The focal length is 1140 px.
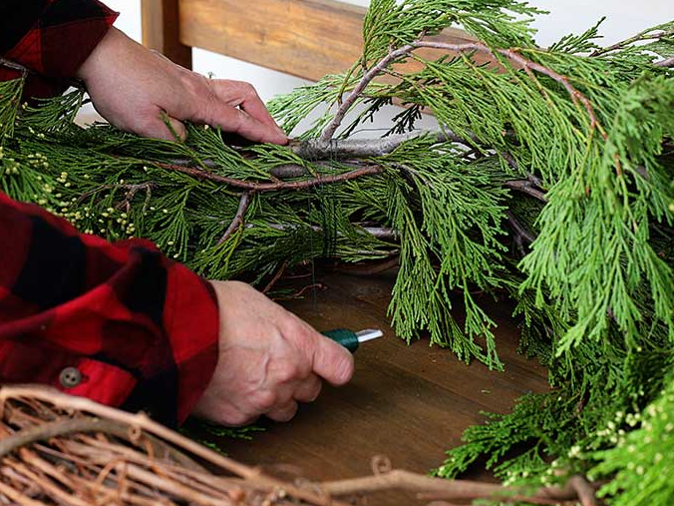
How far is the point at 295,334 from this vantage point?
78 centimetres

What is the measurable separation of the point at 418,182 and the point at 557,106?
159 millimetres

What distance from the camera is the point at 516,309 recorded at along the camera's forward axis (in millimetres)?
926

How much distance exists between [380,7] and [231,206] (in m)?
0.23

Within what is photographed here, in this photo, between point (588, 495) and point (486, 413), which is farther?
point (486, 413)

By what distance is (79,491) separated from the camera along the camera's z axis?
0.62 meters

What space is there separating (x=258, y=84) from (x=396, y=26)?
1.05 meters

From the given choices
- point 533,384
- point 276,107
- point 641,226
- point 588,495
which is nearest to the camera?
point 588,495

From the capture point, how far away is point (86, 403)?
0.64 m

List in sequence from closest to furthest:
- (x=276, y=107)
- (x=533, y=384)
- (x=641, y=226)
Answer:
(x=641, y=226) → (x=533, y=384) → (x=276, y=107)

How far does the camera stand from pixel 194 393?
2.41 feet

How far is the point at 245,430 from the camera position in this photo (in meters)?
0.80

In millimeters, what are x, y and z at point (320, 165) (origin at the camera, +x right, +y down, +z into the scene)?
(-15, -79, 1024)

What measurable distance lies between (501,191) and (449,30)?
58 cm

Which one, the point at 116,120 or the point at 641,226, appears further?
the point at 116,120

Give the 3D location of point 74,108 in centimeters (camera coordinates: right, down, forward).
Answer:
(-23, -13, 100)

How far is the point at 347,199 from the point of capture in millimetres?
1025

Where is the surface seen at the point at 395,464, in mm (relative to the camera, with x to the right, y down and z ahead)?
(39, 143, 777)

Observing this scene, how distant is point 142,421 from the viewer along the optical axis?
609 millimetres

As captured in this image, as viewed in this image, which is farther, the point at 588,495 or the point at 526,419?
the point at 526,419

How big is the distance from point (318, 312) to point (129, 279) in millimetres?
319

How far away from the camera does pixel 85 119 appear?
5.14 ft

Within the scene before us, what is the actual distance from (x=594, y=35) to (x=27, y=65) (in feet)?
1.67
